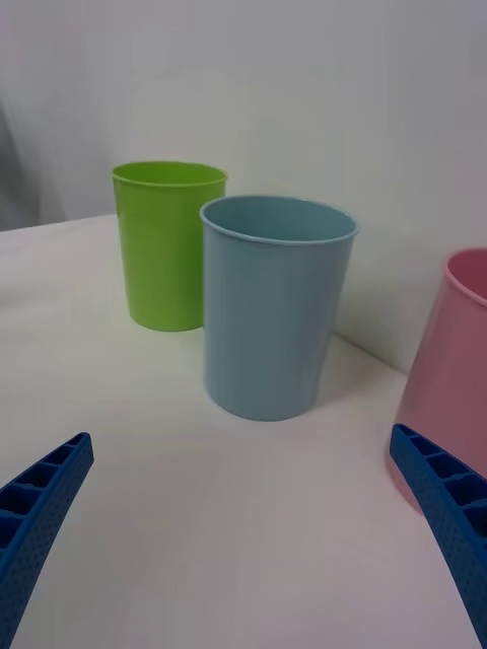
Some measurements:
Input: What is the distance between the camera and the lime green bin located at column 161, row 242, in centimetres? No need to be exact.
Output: 54 centimetres
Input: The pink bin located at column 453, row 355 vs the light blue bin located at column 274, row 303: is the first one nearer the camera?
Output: yes
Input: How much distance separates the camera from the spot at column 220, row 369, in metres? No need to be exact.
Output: 0.46 metres
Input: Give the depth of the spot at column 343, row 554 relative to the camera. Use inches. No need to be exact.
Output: 13 inches
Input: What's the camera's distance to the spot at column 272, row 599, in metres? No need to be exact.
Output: 0.31 metres
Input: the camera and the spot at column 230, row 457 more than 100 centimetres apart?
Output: no
